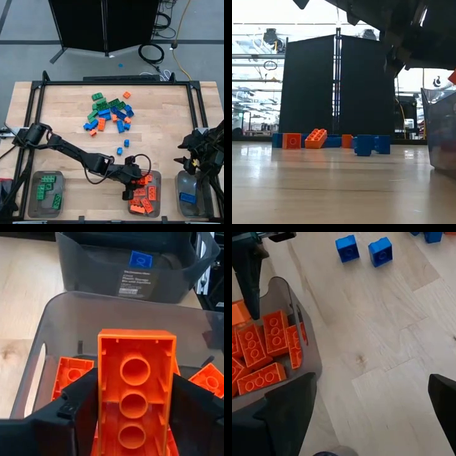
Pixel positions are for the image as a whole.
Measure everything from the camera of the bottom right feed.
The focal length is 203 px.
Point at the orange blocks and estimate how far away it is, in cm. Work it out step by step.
Pixel: (249, 356)
Endpoints: (242, 350), (264, 342)
Size in the image = sqrt((264 - 242)^2 + (350 - 342)^2) = 23 px
True size ≈ 3.6 cm
Depth = focal length * true size / size in the image = 203 * 3.6 / 23 = 31.8 cm
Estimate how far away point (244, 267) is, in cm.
20.4
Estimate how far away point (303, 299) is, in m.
0.338
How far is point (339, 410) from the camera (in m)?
0.273
